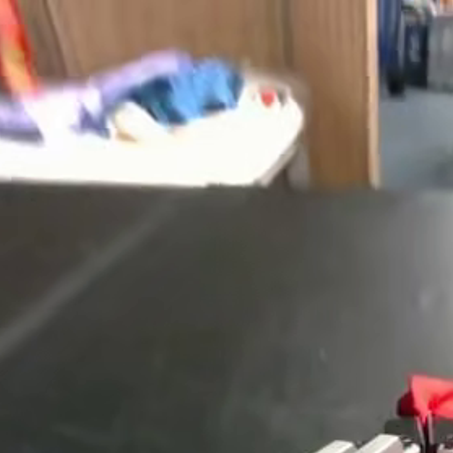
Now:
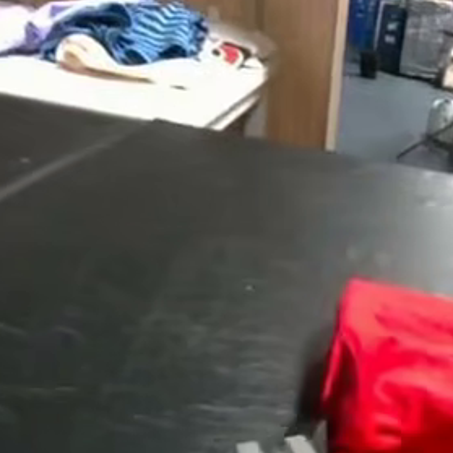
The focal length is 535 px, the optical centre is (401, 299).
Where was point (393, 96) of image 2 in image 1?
[424, 112]
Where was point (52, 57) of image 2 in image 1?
[105, 133]
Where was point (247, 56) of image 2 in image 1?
[282, 96]
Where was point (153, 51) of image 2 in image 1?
[195, 109]
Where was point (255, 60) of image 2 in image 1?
[290, 100]
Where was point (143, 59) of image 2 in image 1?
[187, 118]
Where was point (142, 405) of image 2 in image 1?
out of view
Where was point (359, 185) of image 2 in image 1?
[416, 221]
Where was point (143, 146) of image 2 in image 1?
[198, 213]
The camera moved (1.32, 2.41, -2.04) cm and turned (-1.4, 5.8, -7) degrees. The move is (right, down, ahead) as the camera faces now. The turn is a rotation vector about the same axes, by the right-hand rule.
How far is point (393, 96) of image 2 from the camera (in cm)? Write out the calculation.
In image 1: (424, 112)
Lens distortion: small
With the camera's turn undone = (424, 112) rotated by (1.4, -5.8, 7) degrees = (394, 98)
Shift in y = 98 - 96 = 2 px, too small to triangulate
Depth ~ 500.6 cm
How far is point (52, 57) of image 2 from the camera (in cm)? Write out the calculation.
In image 1: (105, 133)
Lens distortion: too large to triangulate
Depth ~ 69.3 cm
